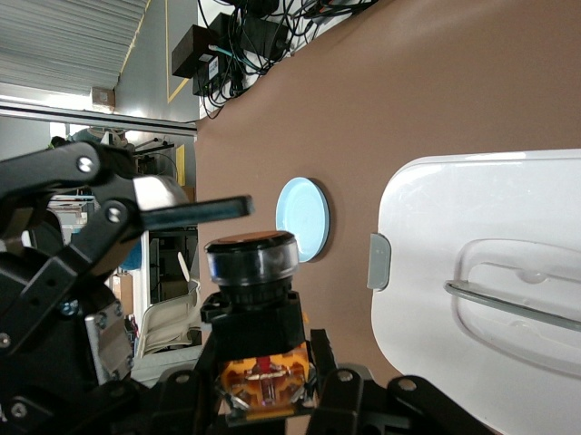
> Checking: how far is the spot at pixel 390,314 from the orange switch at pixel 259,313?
about 29.9 cm
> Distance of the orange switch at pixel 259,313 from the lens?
about 12.2 cm
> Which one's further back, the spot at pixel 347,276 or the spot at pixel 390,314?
the spot at pixel 347,276
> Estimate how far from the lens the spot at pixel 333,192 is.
about 69.1 cm
